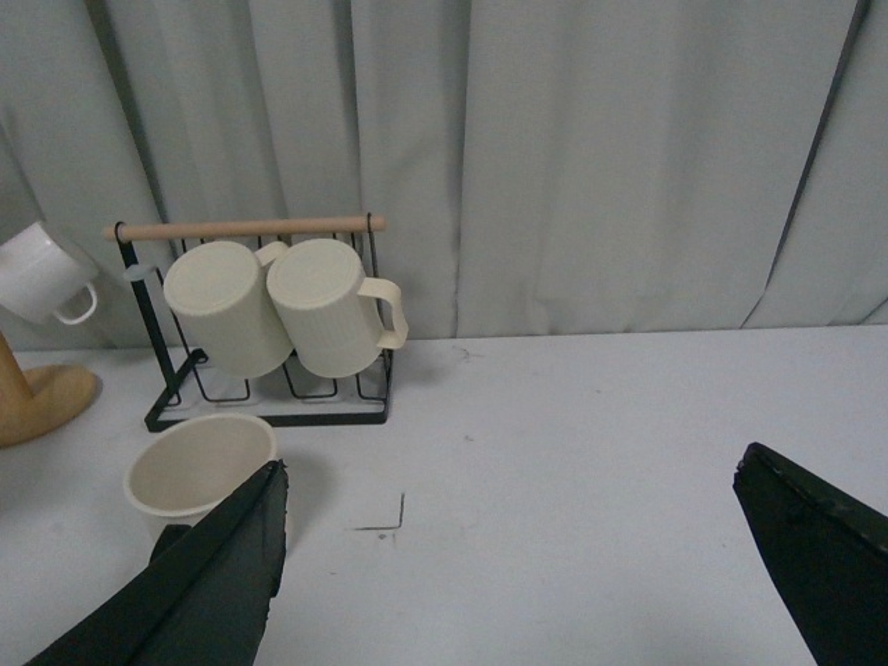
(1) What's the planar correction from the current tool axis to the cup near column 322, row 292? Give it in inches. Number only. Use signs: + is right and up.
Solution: (-4.0, -4.2)
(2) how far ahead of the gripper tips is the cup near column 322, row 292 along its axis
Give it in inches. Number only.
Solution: 11.8
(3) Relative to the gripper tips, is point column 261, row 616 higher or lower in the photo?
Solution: lower
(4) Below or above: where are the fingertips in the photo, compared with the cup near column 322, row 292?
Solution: below
